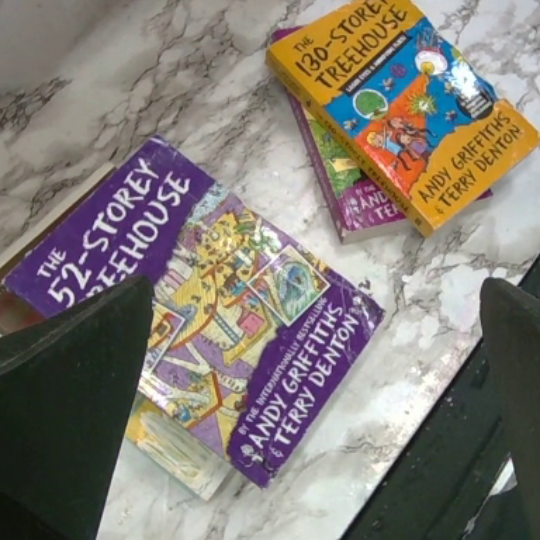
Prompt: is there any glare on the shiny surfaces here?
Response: yes, some small bright spots

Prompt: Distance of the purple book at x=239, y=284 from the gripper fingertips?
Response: The gap is 209 mm.

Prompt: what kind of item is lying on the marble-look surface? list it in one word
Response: books

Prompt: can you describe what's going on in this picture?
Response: several illustrated paperbacks by andy griffiths and terry denton are lying on a white and grey marble-patterned surface. they're in two groups, one toward the left and one at the upper right. dark gripper fingers poke in from the left and right edges.

